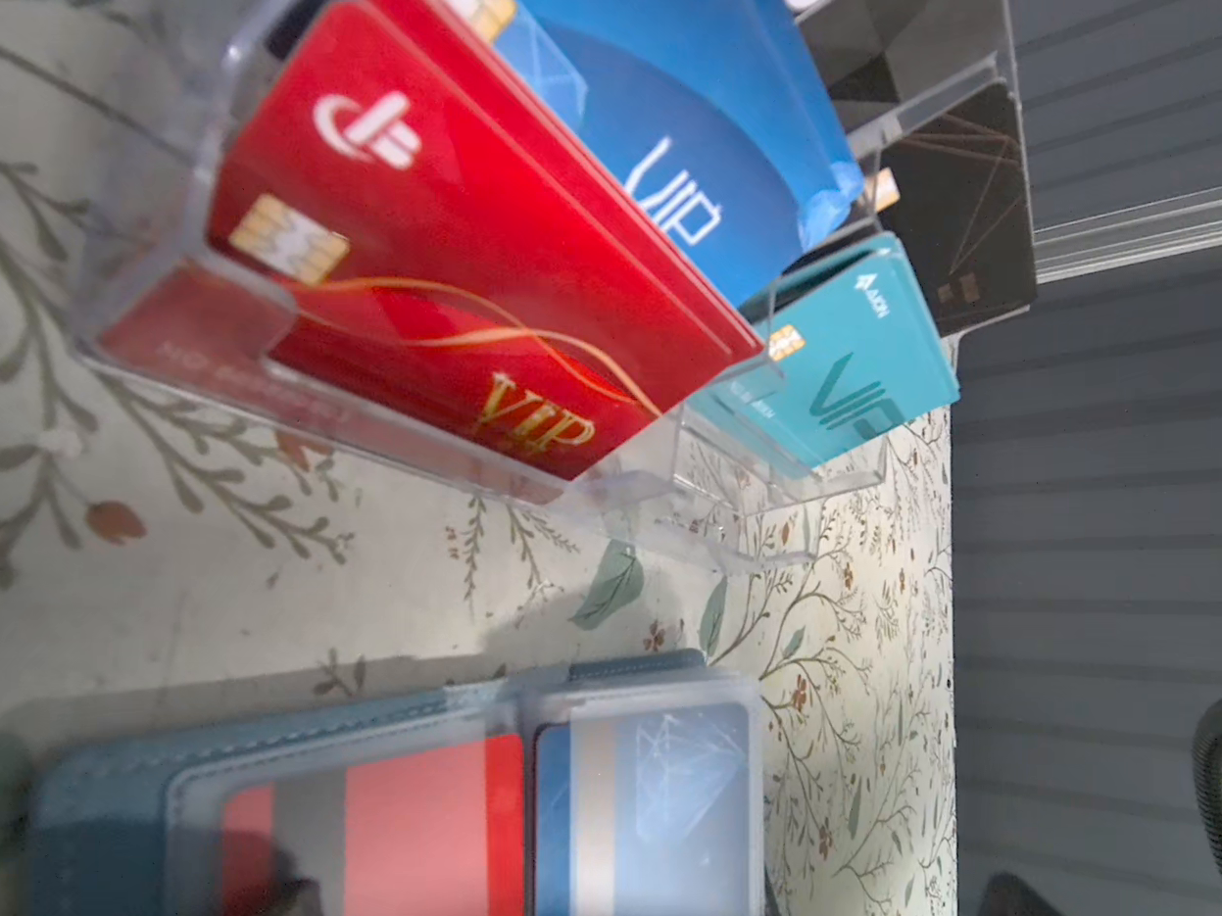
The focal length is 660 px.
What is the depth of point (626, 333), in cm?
11.5
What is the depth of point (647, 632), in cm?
19.6
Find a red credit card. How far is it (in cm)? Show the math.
Position in the image: (485, 313)
Edge pixels: (273, 89), (611, 450)
Size in pixels = √((611 - 273)² + (450 - 89)²) = 495 px
Physical size ≈ 8.2 cm
Depth = focal length · physical size / size in pixels = 660 · 8.2 / 495 = 10.9 cm
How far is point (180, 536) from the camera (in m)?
0.09
